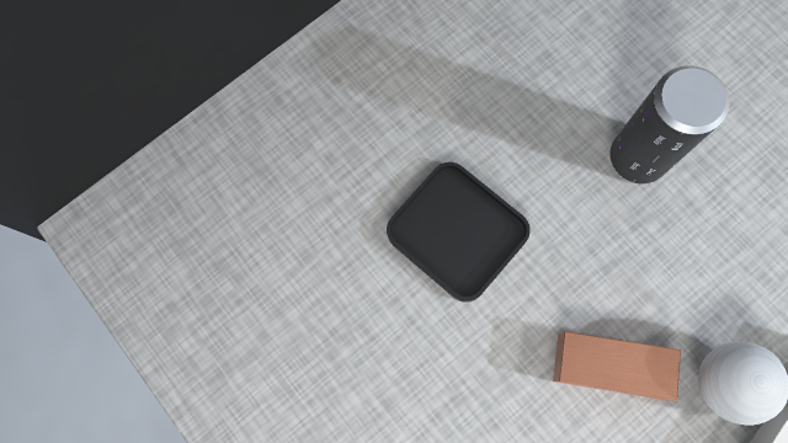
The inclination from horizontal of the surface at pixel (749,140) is 0 degrees.
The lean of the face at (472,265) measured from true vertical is 90 degrees.
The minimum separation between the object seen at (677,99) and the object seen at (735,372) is 148 millimeters.
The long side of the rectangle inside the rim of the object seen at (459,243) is 97 millimeters.
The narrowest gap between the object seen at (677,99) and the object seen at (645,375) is 142 millimeters.
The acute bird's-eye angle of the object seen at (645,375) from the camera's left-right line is 9 degrees.
